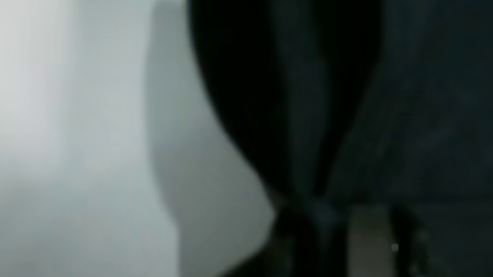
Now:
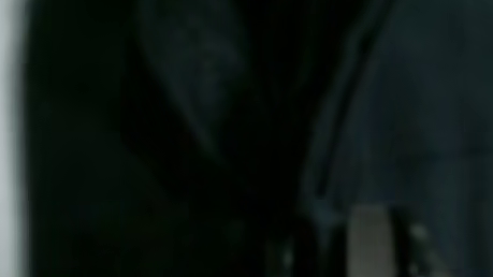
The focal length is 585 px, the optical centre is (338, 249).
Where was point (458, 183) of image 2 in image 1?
out of view
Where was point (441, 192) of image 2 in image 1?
out of view
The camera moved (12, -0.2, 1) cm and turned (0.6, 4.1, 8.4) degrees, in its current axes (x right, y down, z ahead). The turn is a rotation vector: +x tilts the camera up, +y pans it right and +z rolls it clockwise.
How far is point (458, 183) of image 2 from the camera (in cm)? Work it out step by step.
Same point in image 1: out of view, so can't triangulate
Depth by eye ≈ 16.0 cm
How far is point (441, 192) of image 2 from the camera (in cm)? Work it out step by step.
Same point in image 1: out of view, so can't triangulate
Depth by eye ≈ 15.9 cm
